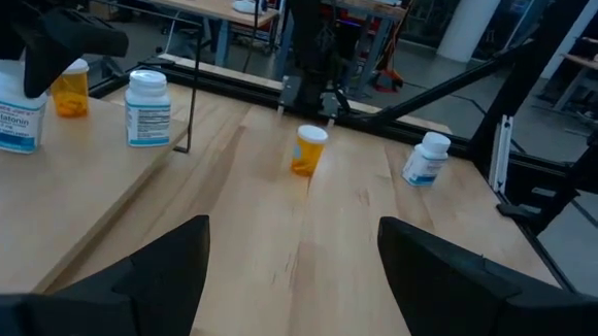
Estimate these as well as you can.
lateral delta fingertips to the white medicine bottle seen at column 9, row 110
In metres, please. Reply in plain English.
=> Measured left/right from the fingertips, the white medicine bottle seen at column 9, row 110 sits 0.260 m left.
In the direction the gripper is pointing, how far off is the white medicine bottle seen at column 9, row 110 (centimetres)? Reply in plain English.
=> Depth-wise, along the approach, the white medicine bottle seen at column 9, row 110 lies in front of the fingers by 22.0 cm.
